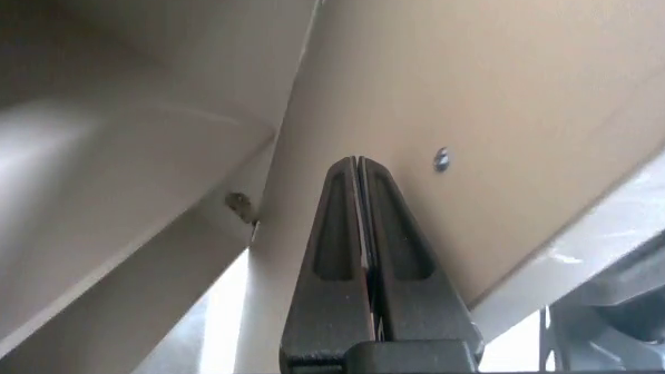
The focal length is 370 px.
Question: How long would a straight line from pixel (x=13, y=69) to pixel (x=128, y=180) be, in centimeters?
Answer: 20.9 cm.

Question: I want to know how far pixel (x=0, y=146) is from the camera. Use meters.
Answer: 0.341 m.

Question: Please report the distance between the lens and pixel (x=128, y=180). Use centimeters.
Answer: 37.0 cm.

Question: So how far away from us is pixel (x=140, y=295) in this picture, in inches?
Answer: 22.1 in.

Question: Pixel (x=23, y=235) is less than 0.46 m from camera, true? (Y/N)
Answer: Y.

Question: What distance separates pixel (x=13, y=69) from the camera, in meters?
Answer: 0.412 m.

